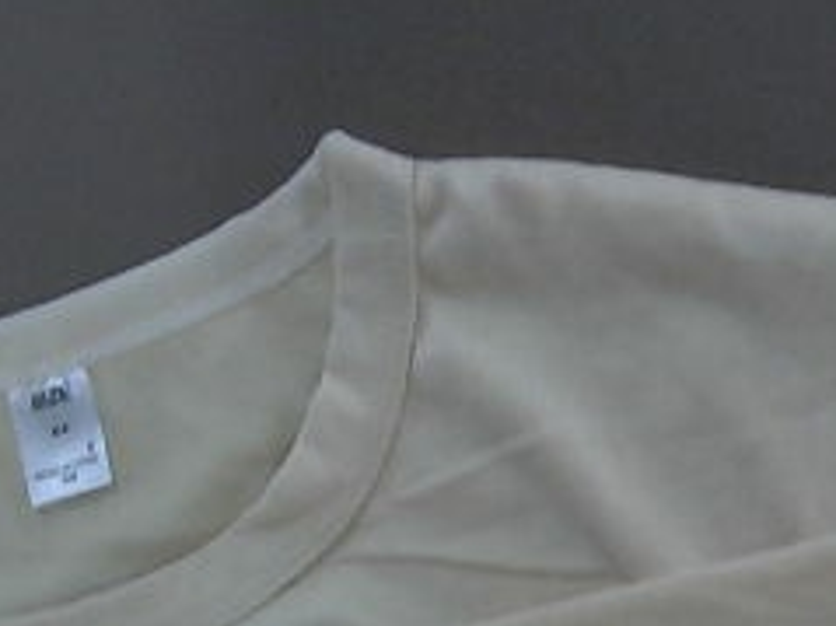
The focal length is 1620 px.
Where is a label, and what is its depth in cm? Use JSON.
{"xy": [54, 410], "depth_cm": 35.1}
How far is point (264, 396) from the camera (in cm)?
33.6
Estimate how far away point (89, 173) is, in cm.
34.9
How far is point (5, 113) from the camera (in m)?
0.354
